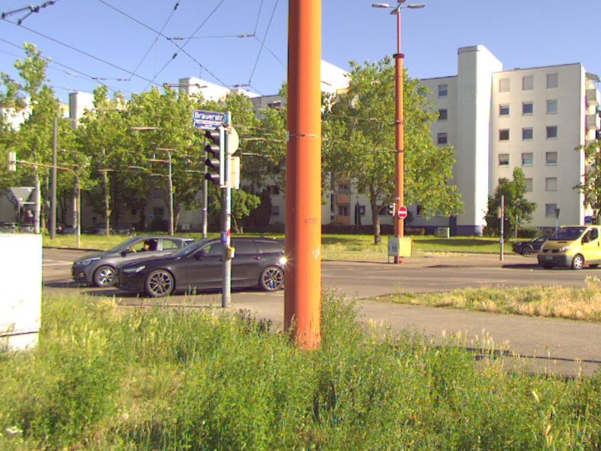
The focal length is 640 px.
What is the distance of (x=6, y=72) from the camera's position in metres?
46.1

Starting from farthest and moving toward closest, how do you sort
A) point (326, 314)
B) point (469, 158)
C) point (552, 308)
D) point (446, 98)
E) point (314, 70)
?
point (446, 98) → point (469, 158) → point (552, 308) → point (314, 70) → point (326, 314)

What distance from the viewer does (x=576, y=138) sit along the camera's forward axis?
67.6m

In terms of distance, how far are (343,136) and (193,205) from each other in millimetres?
29595

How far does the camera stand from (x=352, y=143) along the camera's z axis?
171ft

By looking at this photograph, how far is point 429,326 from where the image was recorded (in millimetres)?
9630

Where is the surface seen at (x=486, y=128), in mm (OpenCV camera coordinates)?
(21578, -10785, 72396)

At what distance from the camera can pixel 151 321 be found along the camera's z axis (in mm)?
7844

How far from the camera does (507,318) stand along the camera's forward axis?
1038cm

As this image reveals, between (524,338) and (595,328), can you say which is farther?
(595,328)

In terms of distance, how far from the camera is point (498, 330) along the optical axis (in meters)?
9.25

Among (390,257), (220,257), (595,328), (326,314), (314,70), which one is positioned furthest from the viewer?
(390,257)

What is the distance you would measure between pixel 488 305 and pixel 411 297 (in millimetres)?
1716

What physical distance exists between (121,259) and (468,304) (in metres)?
10.8

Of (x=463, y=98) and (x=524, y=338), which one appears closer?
(x=524, y=338)

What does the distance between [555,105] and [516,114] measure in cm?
426

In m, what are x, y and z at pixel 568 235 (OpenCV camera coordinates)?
(12.02, 0.45, 27.83)

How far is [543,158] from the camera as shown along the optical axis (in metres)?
69.5

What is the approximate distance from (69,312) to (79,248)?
98.1ft

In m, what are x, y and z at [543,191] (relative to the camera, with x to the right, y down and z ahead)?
(27.05, -3.61, 69.38)

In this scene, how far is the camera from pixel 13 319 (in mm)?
7361

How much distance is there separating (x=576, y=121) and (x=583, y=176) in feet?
41.7

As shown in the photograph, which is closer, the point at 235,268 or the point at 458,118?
the point at 235,268
